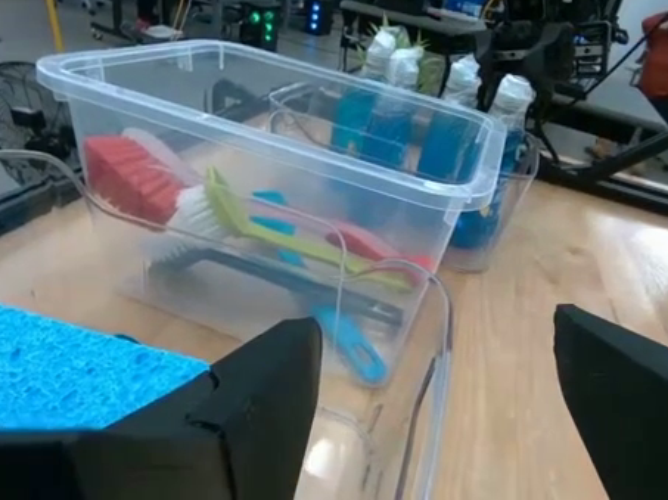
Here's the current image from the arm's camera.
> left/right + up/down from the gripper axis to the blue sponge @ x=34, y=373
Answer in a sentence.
The sideways and vertical offset from the gripper's axis to the blue sponge @ x=34, y=373 is 5.9 in left and 2.3 in down.
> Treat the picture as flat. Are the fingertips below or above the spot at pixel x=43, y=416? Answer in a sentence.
In the picture, the fingertips are above the spot at pixel x=43, y=416.
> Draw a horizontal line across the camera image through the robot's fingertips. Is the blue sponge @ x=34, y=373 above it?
No.
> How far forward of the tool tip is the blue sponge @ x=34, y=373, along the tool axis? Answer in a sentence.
Counting only the direction the gripper points, the blue sponge @ x=34, y=373 is ahead of the jaw tips by 2.4 in.
